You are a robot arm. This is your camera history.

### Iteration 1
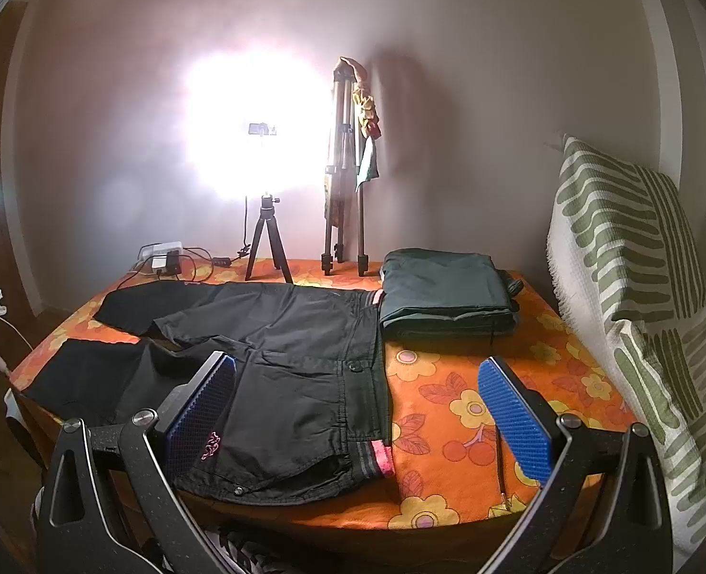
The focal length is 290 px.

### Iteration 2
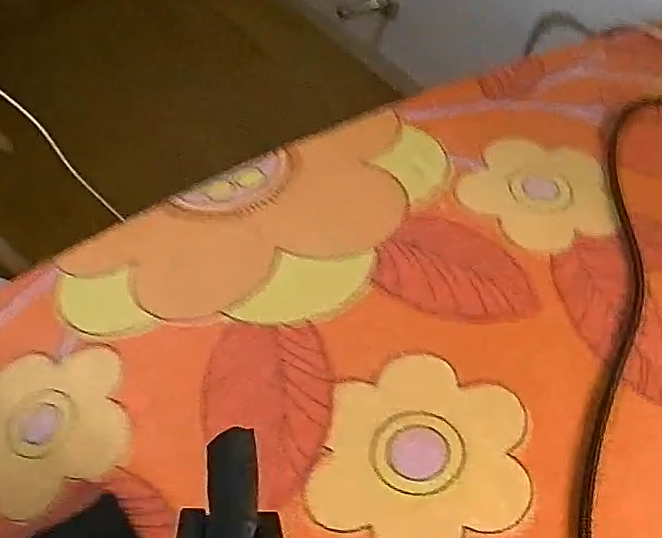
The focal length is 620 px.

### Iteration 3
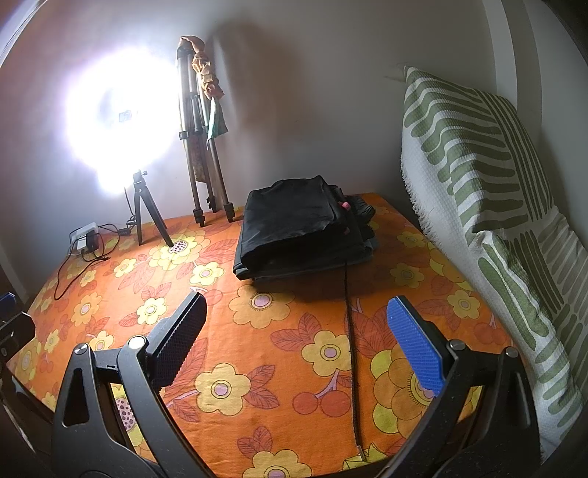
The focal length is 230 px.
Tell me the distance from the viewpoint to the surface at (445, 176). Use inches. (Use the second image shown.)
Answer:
9.1 in
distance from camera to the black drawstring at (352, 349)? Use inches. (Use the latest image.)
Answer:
10.2 in
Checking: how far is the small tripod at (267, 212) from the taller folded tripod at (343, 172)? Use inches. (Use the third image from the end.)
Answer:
7.4 in
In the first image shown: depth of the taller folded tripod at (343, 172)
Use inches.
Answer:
24.1 in
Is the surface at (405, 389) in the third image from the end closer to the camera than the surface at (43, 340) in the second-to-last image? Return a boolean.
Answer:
False
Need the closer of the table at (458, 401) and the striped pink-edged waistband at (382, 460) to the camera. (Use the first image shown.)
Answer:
The striped pink-edged waistband
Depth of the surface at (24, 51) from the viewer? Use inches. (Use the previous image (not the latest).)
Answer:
44.0 in
